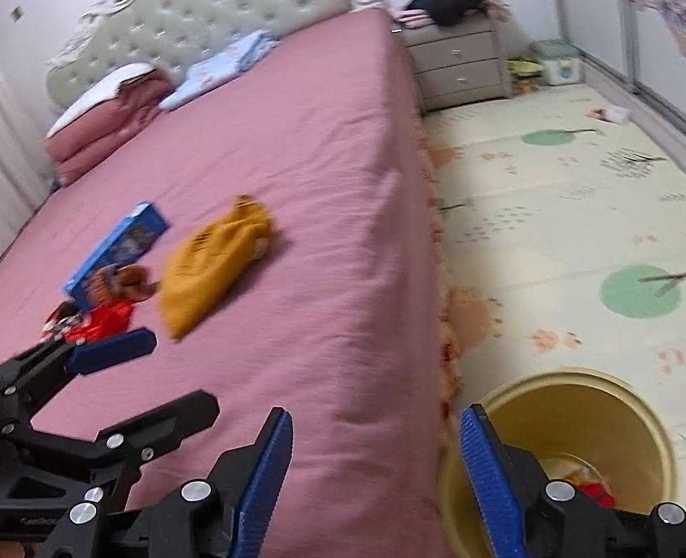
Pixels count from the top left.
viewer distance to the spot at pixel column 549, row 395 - 17.6 inches.
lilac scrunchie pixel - Not in frame.
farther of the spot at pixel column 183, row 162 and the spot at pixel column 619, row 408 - The spot at pixel column 183, row 162.
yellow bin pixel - column 646, row 437
